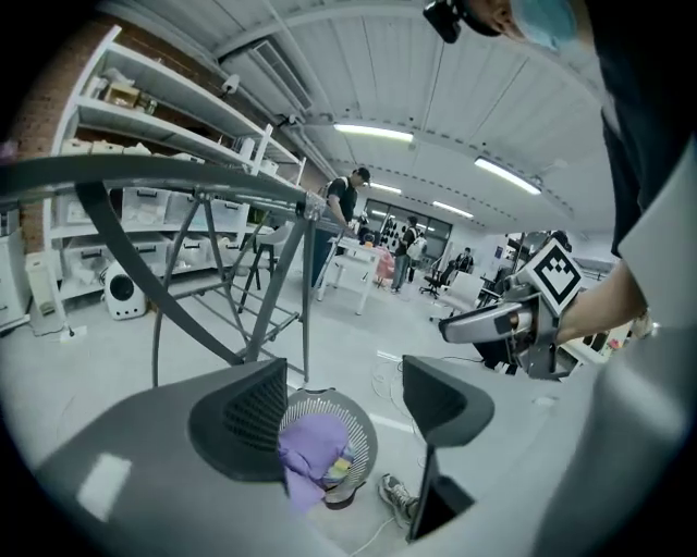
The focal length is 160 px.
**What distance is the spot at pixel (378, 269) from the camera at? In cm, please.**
341.4 cm

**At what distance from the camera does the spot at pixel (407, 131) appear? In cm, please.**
200.0 cm

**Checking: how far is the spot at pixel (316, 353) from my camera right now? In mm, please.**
1111 mm

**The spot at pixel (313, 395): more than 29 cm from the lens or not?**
yes

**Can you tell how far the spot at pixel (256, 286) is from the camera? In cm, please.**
180.7 cm

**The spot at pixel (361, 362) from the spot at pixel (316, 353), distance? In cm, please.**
33.8 cm

